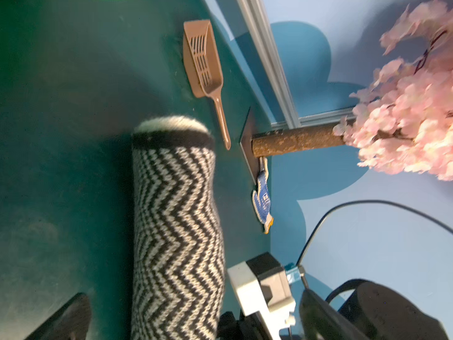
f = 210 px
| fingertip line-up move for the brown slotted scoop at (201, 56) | Right by 0.010 metres, up by 0.087 metres. |
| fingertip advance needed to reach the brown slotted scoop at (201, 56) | 0.300 metres. |
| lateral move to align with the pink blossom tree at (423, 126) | Right by 0.360 metres. |
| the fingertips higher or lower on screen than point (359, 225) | Lower. |
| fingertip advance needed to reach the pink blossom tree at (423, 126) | 0.259 metres. |
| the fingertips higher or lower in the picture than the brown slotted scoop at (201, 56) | Lower. |
